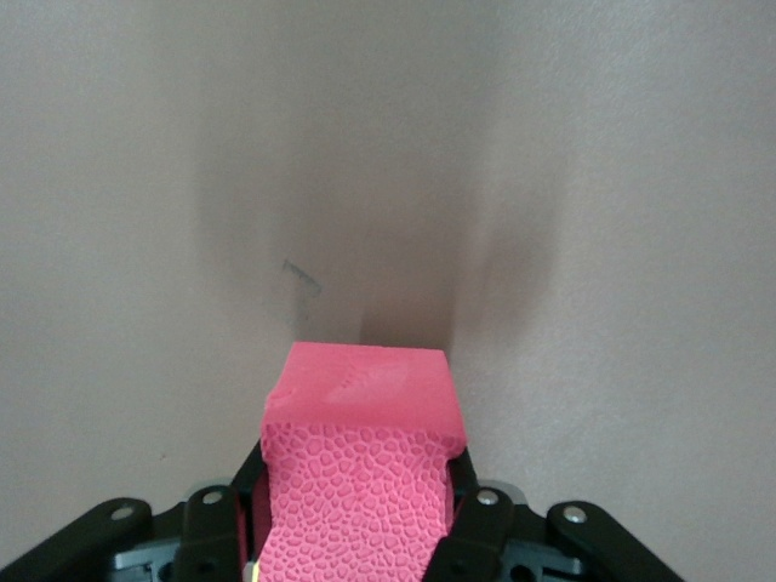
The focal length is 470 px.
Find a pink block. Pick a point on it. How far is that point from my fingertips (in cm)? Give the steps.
Where the fingertips would meet: pixel (362, 473), depth ≈ 16.4 cm
Pink block: pixel (361, 424), depth ≈ 13.4 cm
Ahead = object depth − fingertip depth = 13.4 − 16.4 = -3.0 cm
Right of the fingertips ≈ 0.2 cm
Down from the fingertips ≈ -2.6 cm
Distance = √(ahead² + right² + down²) = √((-3.0)² + 0.2² + (-2.6)²) = 4.0 cm
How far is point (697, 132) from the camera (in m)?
0.162
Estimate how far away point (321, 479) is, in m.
0.134
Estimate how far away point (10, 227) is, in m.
0.222
